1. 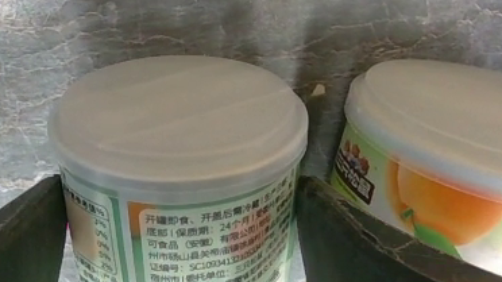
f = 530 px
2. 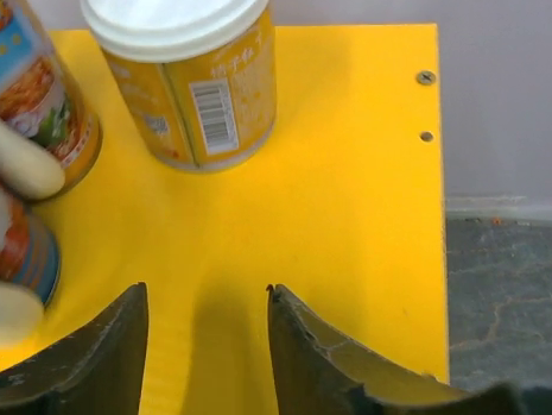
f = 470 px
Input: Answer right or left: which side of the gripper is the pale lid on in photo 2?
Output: Left
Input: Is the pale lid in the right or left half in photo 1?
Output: Left
